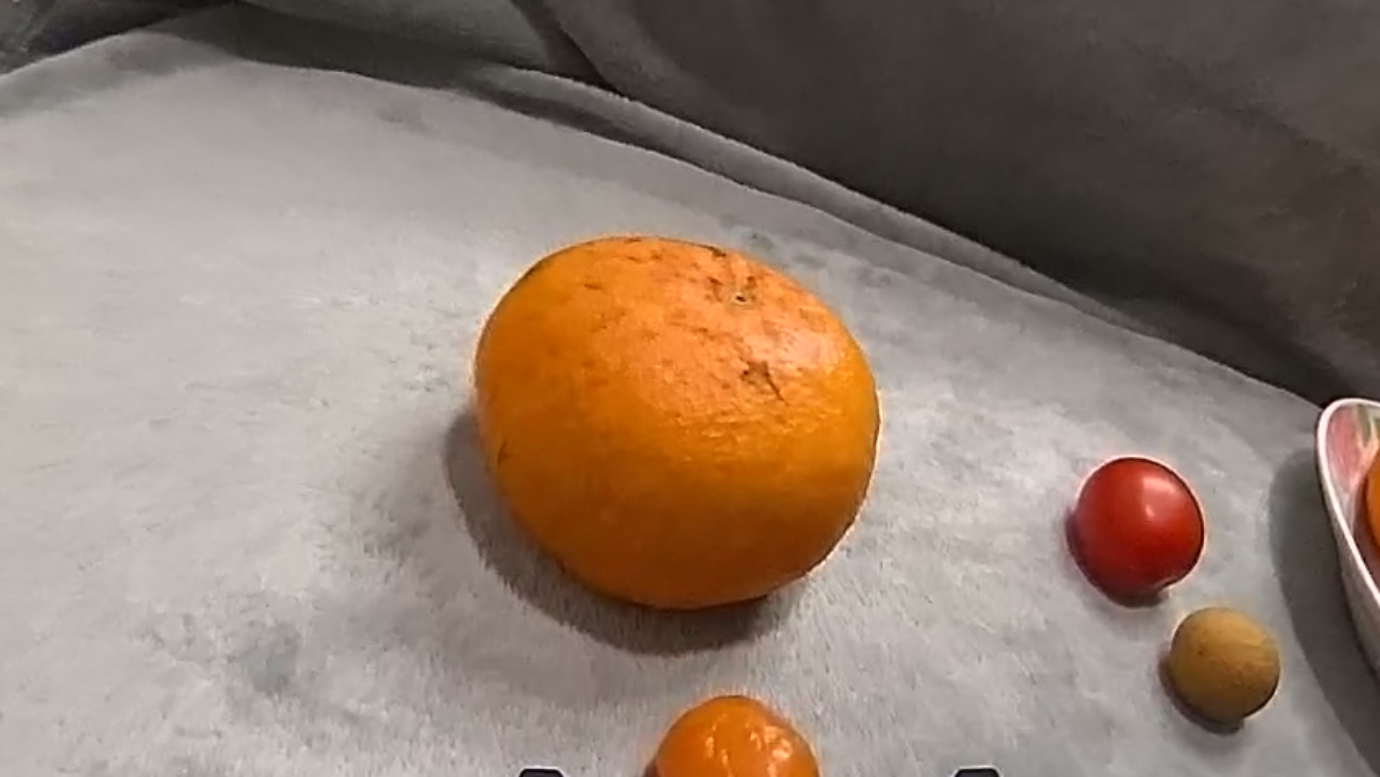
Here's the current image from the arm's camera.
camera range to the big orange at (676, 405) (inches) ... 6.0
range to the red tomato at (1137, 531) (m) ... 0.223
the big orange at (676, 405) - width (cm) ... 6.9
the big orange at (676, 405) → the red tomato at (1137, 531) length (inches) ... 4.9
